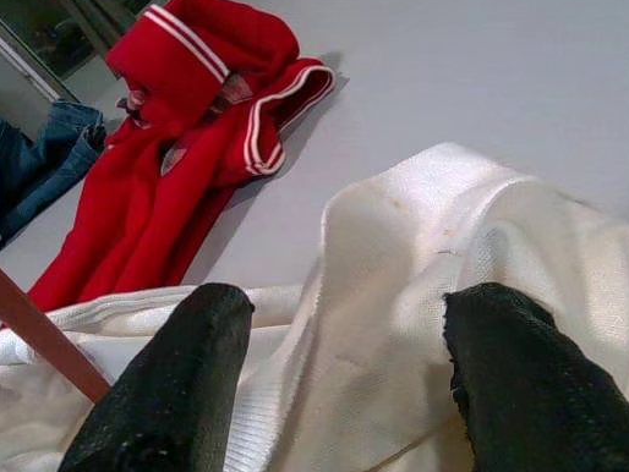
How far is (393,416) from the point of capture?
115 millimetres

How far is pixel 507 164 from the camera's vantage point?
197mm

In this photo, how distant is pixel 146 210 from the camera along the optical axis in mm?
312

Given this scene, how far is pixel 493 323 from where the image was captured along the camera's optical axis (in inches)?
3.37

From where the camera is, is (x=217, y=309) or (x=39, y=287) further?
(x=39, y=287)

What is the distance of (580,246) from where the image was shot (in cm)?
12.6

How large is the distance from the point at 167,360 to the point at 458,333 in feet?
0.183

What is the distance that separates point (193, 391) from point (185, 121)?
270 mm

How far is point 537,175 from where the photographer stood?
0.183m

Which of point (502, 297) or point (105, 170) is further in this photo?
point (105, 170)

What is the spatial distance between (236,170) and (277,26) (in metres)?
0.121

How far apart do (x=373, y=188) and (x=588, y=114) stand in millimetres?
98

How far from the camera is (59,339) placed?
13.2cm

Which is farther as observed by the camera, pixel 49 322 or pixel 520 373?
pixel 49 322

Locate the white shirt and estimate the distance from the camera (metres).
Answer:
(410,270), 0.140 metres

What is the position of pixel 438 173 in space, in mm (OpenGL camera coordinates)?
(41, 21, -163)

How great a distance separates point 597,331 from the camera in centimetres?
11.3

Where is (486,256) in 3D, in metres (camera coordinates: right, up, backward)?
(0.041, -0.005, -0.118)
